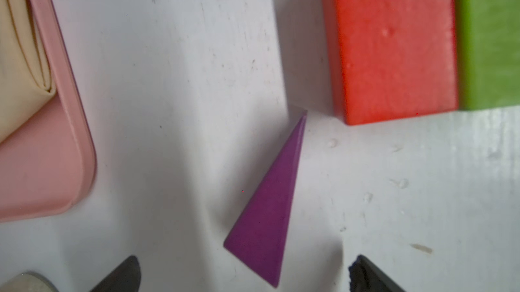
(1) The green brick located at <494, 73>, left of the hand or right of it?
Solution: Right, I think.
